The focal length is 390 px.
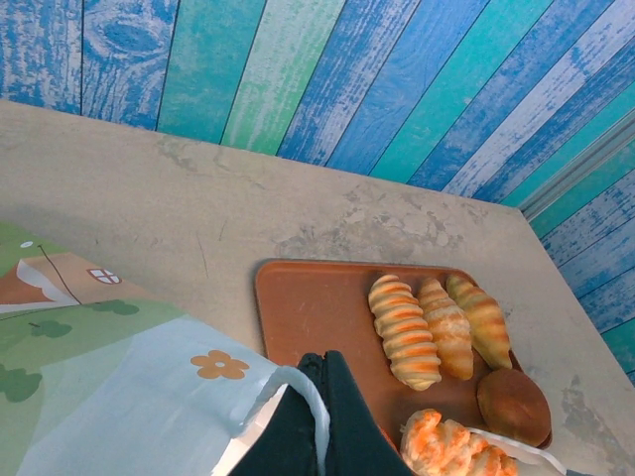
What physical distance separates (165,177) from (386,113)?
14.24 inches

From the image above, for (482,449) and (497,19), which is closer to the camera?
(482,449)

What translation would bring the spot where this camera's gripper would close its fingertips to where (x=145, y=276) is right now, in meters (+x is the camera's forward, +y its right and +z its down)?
(0.311, -0.184, 0.007)

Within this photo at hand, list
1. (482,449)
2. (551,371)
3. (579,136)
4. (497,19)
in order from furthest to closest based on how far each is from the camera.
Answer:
(579,136) > (551,371) > (497,19) > (482,449)

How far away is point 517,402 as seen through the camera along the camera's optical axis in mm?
462

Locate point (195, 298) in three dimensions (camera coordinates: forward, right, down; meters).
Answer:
(0.415, -0.132, 0.065)

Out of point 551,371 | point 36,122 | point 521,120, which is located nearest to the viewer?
point 36,122

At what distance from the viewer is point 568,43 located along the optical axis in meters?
0.60

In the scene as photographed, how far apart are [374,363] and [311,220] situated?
22.0cm

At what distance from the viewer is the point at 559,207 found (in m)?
0.89

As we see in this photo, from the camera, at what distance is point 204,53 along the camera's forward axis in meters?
0.50

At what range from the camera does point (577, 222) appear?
845 millimetres

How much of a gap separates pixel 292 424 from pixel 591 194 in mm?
976

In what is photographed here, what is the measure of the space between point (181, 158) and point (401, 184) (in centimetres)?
40.6

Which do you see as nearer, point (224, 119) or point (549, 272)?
point (224, 119)

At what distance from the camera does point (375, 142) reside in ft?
2.23

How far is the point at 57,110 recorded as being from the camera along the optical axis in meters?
0.51

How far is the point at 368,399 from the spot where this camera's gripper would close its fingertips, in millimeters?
367

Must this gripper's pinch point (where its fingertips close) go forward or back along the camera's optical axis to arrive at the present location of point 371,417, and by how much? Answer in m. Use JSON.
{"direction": "back", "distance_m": 0.031}

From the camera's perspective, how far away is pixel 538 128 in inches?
29.16

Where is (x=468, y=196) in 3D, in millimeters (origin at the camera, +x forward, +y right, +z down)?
(866, 335, -93)

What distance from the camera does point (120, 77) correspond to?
0.49 metres

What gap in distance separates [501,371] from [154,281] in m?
0.44

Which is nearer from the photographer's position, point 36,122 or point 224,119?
point 36,122

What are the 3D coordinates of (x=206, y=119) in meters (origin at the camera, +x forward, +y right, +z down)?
(0.570, -0.166, -0.176)

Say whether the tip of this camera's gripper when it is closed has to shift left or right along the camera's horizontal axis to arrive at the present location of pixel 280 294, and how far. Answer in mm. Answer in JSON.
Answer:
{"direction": "left", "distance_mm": 47}

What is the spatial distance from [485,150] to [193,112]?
548 millimetres
